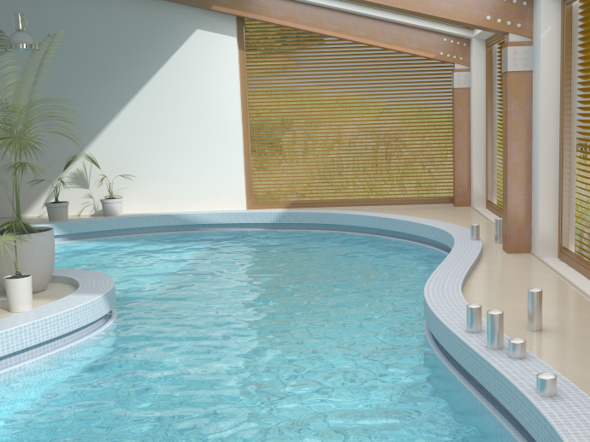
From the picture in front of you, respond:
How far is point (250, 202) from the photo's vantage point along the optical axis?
587 inches

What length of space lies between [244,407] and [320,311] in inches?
104

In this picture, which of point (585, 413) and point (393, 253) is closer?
point (585, 413)

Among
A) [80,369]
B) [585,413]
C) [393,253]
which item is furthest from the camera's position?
[393,253]

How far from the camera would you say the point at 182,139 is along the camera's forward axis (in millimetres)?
14678

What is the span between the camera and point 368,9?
13447 mm

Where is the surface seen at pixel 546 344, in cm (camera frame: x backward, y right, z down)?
(-552, 187, 91)

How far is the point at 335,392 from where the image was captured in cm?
546

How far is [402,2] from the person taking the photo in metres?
8.89

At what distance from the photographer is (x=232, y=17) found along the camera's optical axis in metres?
14.3

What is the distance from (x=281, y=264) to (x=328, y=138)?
523 inches

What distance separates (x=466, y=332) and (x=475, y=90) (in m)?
8.70

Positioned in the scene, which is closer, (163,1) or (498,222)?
(498,222)

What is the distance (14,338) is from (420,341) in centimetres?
343

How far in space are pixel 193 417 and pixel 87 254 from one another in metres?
7.39

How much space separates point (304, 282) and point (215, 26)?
271 inches

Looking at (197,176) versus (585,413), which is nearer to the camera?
(585,413)

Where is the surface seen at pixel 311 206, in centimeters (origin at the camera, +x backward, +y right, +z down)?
(-1481, 33, -28)

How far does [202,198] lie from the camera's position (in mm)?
14801

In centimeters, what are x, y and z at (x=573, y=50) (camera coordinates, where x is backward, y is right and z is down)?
(-843, 314, -193)

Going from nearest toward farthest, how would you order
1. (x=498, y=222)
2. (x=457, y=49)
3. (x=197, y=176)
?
(x=498, y=222) → (x=457, y=49) → (x=197, y=176)

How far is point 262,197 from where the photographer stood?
25059 millimetres

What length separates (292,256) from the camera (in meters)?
11.1
